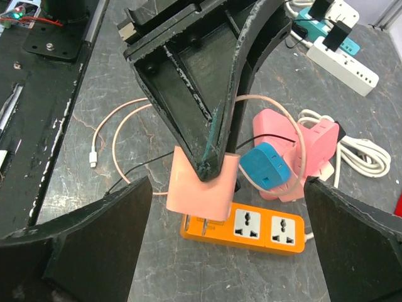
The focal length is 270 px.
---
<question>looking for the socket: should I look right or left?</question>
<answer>right</answer>
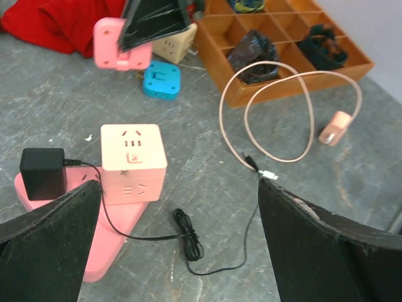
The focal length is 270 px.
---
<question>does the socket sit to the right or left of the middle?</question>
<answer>left</answer>
